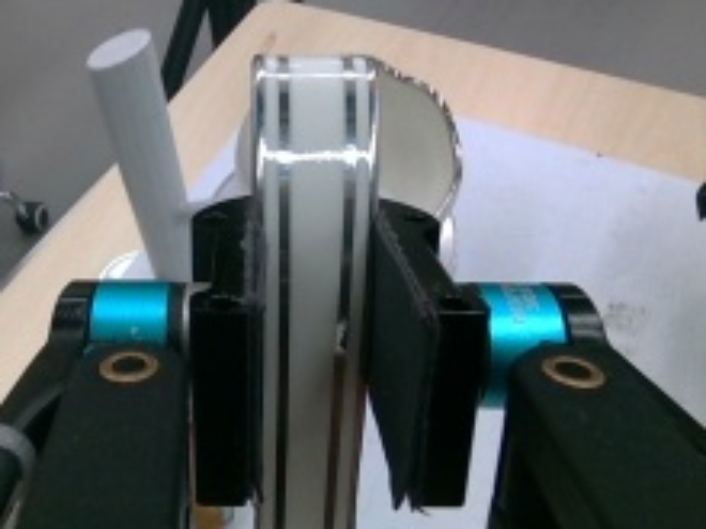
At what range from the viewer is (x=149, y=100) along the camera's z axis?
0.19 metres

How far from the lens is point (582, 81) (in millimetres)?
609

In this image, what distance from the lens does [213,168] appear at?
1.742ft

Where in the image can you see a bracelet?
(306, 322)

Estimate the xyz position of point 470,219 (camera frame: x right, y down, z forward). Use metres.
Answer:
(0.077, -0.031, 0.493)

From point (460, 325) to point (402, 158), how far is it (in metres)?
0.39

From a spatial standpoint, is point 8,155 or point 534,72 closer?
point 534,72

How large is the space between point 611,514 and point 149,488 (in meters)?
0.04

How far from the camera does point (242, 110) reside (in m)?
0.58

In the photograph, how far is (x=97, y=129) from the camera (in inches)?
56.35

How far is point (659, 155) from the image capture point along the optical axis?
56.0 cm

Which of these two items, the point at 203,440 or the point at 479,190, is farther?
the point at 479,190

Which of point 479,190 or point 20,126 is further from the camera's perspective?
point 20,126

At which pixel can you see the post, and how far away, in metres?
(139,142), 0.203 metres

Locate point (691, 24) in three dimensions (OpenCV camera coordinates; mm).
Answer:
(757, -550, 1684)

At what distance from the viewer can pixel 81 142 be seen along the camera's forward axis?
1409 mm

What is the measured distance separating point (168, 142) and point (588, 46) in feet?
5.25

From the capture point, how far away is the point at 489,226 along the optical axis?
0.49 metres

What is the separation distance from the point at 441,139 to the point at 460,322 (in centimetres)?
37.6
